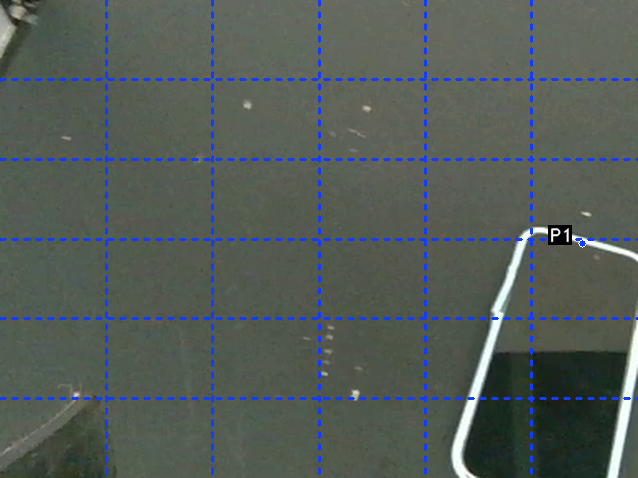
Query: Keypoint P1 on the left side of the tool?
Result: no
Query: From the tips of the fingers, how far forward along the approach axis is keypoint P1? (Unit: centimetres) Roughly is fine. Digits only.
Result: 26
